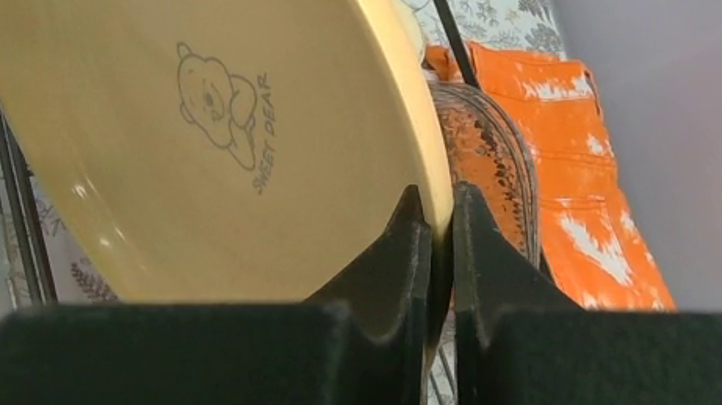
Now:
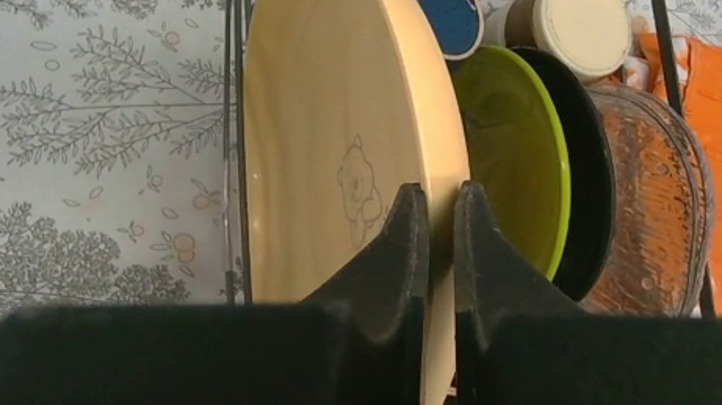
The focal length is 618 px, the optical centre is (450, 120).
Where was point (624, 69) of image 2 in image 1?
hidden
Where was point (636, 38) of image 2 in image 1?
[425, 47]
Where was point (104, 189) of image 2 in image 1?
out of view
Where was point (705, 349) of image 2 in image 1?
on the gripper
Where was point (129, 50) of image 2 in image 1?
out of view
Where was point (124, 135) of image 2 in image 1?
out of view
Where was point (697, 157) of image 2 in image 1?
[505, 127]
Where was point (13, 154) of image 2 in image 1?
out of view
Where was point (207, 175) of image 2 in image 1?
out of view
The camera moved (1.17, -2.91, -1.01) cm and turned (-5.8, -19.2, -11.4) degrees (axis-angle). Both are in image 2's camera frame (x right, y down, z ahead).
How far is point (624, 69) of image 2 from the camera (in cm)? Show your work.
Same point in image 1: hidden, so can't triangulate
Depth by eye ~ 47.0 cm
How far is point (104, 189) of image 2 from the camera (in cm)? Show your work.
Same point in image 1: out of view, so can't triangulate
Depth by eye ~ 32.9 cm
